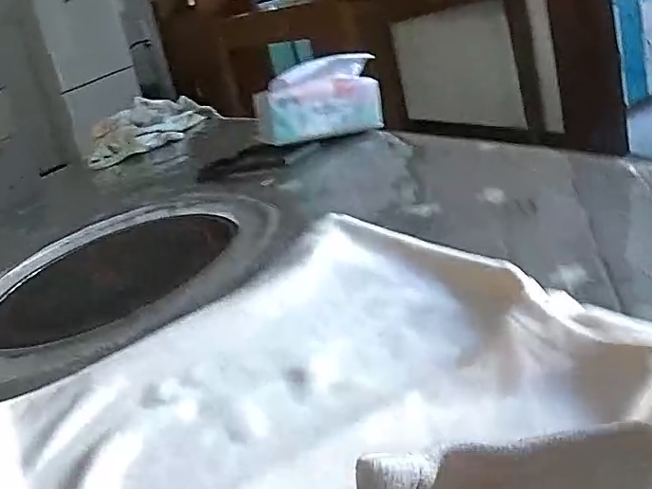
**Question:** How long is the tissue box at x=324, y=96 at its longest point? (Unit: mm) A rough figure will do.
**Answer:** About 132 millimetres.

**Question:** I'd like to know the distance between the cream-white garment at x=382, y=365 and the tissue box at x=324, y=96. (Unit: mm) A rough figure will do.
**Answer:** About 460 millimetres.

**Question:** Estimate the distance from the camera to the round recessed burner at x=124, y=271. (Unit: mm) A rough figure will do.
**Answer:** About 544 millimetres.

